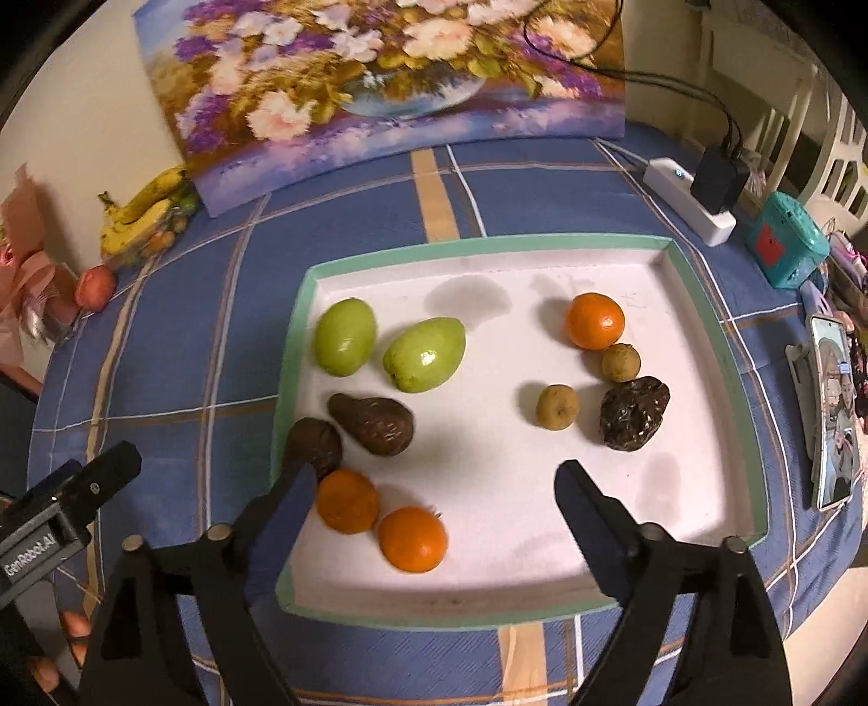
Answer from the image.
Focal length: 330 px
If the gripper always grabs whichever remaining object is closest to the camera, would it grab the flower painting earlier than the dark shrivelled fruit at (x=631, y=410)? no
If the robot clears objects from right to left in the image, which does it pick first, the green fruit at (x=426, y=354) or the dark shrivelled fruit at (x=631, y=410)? the dark shrivelled fruit
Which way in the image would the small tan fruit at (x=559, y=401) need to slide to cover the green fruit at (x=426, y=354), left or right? left
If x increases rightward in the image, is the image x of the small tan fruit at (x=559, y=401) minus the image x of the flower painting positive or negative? positive
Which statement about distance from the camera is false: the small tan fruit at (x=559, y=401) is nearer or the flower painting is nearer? the flower painting is nearer
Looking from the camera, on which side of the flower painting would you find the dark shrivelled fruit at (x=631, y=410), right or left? right
